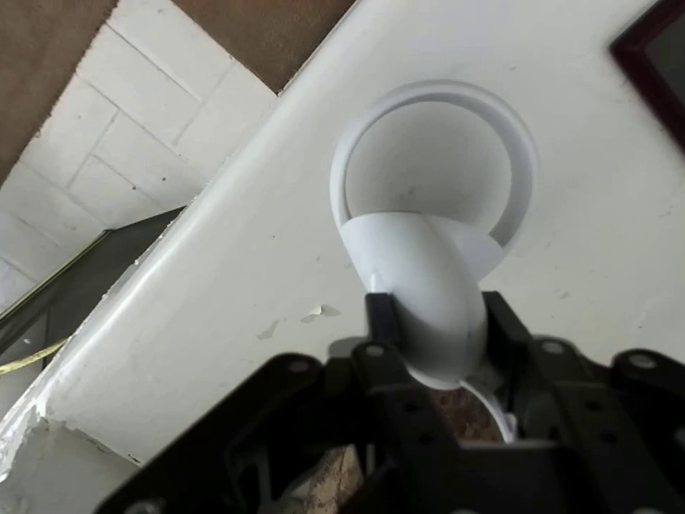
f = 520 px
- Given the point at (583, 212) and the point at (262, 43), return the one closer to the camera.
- The point at (583, 212)
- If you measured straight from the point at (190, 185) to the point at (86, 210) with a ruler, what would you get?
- 33.9cm
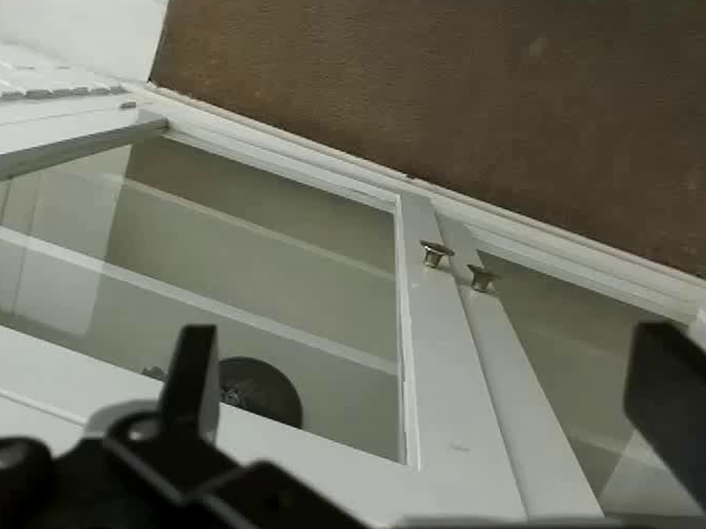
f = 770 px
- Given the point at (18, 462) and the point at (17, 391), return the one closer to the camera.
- The point at (18, 462)
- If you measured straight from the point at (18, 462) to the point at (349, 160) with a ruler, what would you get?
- 127.1cm
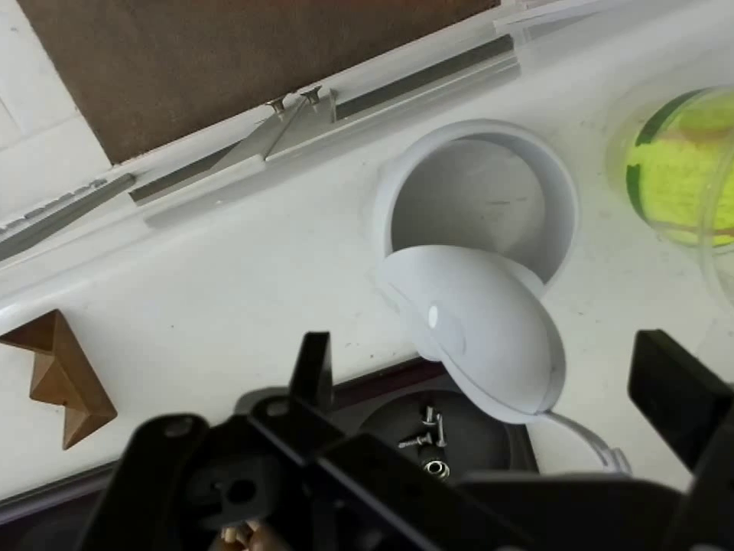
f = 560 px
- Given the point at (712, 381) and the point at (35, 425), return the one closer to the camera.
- The point at (712, 381)
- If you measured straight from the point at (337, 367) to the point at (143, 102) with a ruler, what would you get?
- 132.1cm
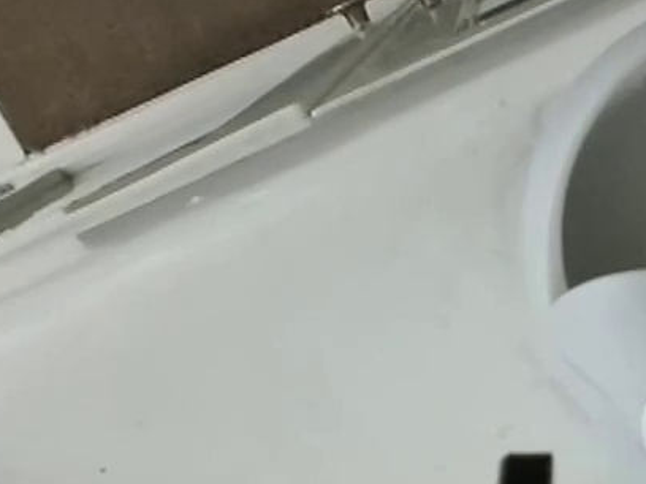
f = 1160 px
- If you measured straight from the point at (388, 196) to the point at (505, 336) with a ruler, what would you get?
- 4.1cm
